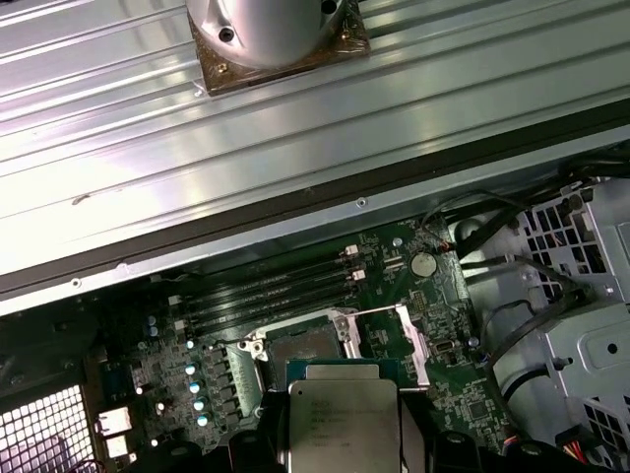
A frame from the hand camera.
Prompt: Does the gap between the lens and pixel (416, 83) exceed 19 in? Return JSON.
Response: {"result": false}

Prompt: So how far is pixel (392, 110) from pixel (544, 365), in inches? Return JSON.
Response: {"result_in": 10.2}

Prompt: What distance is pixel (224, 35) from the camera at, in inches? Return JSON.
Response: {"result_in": 13.4}

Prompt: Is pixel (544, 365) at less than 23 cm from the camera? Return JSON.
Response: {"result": false}

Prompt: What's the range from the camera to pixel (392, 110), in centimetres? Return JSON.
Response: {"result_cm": 36.4}

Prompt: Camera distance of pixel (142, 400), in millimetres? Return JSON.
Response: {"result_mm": 313}

